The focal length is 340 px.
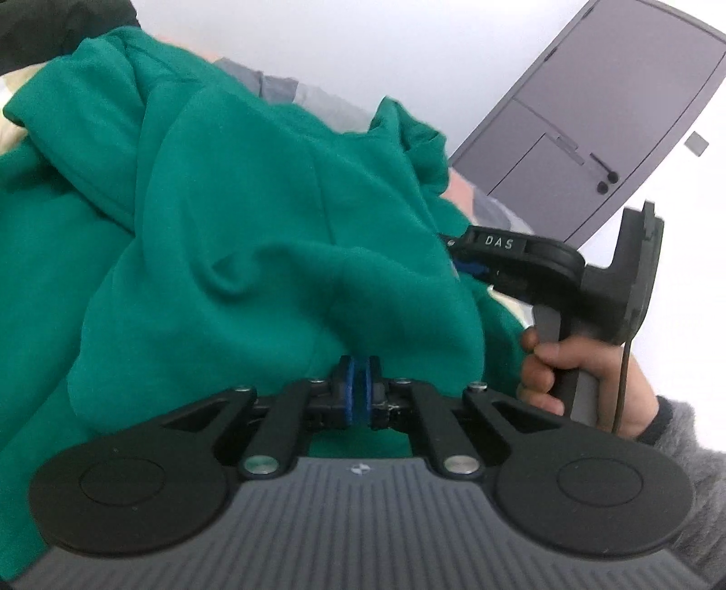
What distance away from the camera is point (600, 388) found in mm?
194

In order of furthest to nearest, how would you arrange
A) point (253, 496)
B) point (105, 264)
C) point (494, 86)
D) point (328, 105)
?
1. point (494, 86)
2. point (328, 105)
3. point (105, 264)
4. point (253, 496)

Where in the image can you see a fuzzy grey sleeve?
[681, 436]

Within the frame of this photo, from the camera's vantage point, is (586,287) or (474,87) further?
(474,87)

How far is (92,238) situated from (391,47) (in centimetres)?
159.7

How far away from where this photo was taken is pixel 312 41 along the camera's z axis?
1.192m

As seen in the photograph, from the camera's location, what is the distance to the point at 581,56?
1143 millimetres

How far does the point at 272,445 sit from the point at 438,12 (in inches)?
69.12

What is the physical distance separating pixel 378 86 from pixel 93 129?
157.7 centimetres

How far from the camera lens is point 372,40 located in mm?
1237

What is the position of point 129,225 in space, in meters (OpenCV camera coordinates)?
(-0.148, -0.042, 0.176)

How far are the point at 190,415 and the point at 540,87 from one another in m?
1.929

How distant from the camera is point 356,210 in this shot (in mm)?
179

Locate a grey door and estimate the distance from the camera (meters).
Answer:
[604, 114], 1.076 meters

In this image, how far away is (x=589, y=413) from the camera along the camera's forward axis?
19.2 centimetres

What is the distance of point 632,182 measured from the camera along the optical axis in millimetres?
980

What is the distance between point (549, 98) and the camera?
130.4 centimetres

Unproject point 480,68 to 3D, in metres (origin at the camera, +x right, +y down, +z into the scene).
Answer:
(0.611, -1.154, 1.408)

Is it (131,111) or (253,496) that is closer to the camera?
(253,496)
